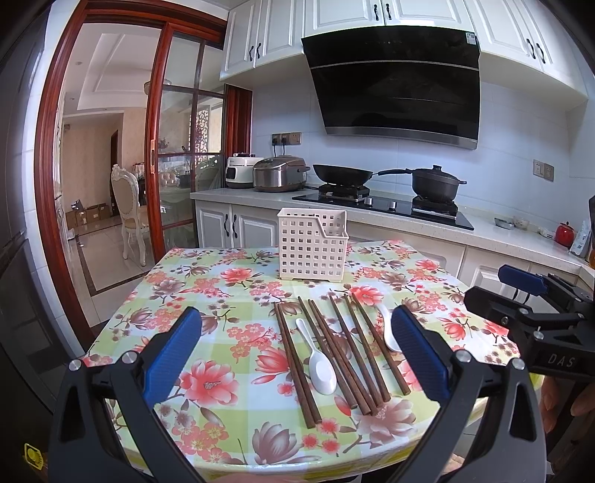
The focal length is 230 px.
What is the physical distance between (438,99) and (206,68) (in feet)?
5.282

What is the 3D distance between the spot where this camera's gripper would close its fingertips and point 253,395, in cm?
18.5

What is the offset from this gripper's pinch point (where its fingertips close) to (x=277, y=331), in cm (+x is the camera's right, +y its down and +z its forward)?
(-3.1, 10.4, 21.8)

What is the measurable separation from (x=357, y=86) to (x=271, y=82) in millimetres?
787

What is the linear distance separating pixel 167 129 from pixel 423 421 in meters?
1.786

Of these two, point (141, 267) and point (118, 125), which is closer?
point (141, 267)

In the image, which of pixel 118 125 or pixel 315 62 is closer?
pixel 315 62

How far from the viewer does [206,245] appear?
1462mm

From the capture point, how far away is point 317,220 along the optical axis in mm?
458

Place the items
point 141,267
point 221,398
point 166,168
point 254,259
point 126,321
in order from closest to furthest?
1. point 221,398
2. point 126,321
3. point 254,259
4. point 166,168
5. point 141,267

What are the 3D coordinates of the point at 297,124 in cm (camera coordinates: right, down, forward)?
(0.8, -86.0, 148.6)

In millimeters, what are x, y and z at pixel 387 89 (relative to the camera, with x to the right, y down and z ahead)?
(462, -790, 907)

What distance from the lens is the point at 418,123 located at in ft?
3.143

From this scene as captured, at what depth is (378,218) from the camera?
0.782m

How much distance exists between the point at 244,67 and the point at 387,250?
4.656 feet

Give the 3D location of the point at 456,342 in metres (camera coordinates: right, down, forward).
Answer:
(0.272, 0.167, 0.295)

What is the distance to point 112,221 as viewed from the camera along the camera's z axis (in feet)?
12.169

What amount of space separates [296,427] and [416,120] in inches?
51.04

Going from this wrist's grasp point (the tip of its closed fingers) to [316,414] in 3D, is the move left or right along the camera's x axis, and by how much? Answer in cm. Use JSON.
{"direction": "right", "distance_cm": 2.3}

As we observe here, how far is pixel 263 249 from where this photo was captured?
684 millimetres

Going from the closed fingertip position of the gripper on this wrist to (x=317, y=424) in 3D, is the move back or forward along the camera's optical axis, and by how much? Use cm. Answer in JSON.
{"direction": "forward", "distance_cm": 6.4}

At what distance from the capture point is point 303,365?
282 mm

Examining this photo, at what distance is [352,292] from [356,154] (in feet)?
3.693

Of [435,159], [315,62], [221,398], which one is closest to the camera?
[221,398]

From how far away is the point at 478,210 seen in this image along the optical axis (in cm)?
99.7

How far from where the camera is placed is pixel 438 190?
0.811 m

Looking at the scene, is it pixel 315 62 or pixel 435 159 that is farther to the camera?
pixel 435 159
